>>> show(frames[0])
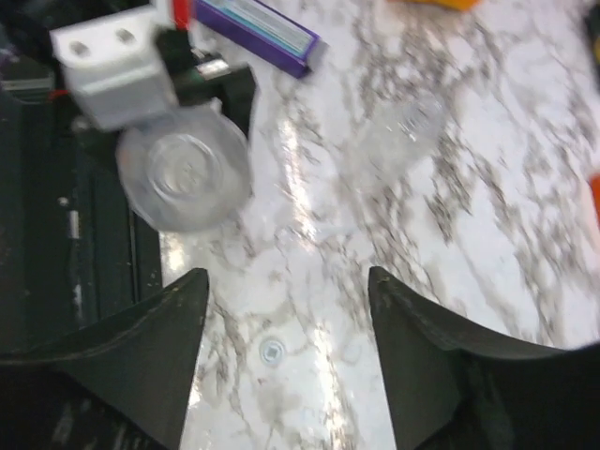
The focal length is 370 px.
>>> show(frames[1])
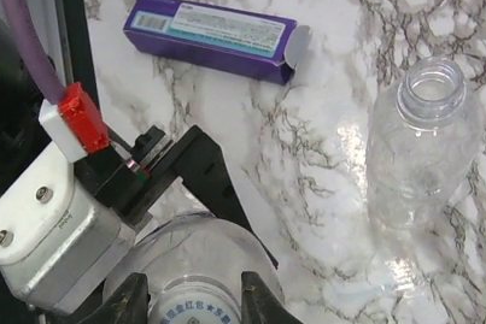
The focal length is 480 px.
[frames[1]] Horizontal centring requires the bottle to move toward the left.
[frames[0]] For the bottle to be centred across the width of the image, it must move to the right.
